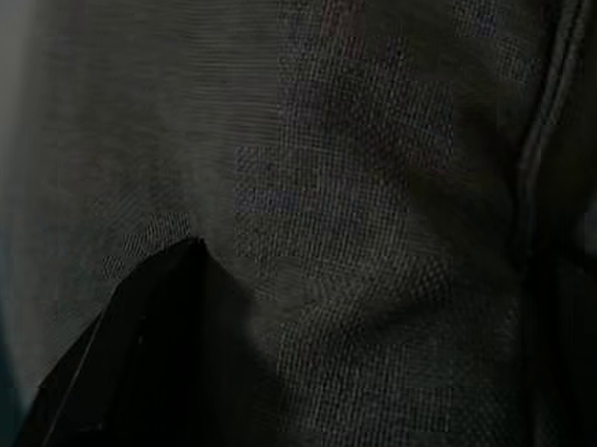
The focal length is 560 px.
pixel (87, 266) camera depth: 126 millimetres
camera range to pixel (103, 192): 125 millimetres
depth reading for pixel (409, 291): 81 millimetres
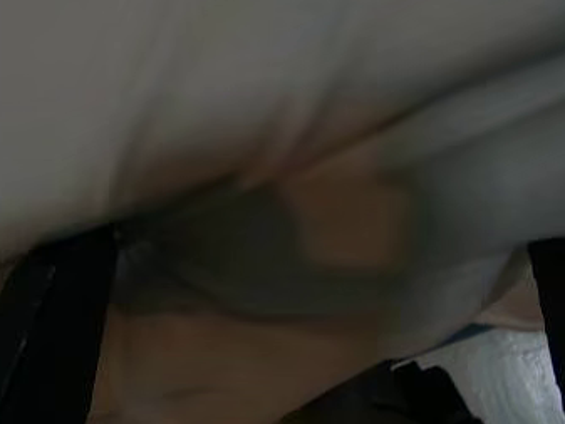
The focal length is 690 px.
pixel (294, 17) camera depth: 70 millimetres
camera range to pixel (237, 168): 85 millimetres
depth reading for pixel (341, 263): 102 millimetres
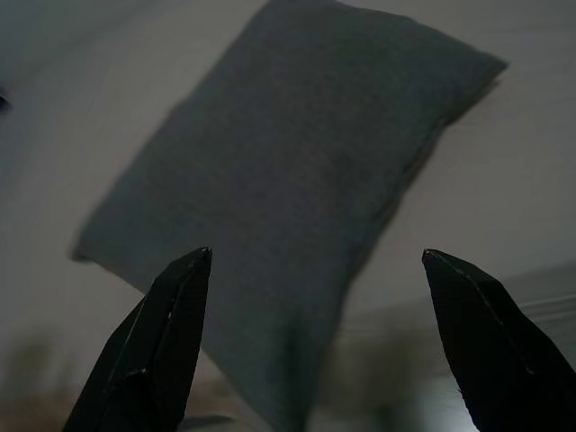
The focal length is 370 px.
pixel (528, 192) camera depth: 315 millimetres
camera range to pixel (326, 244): 260 millimetres
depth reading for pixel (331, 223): 264 millimetres
